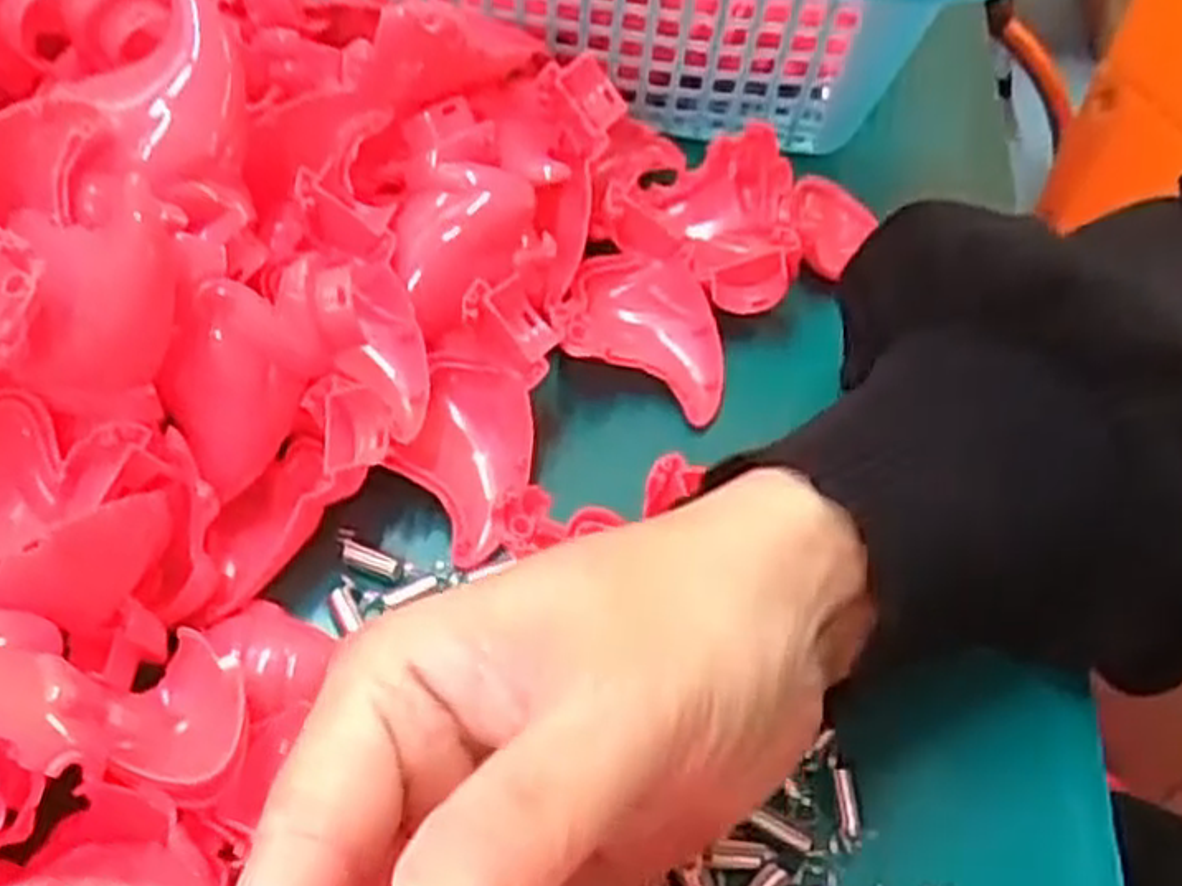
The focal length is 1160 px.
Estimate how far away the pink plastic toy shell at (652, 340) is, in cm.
36.1
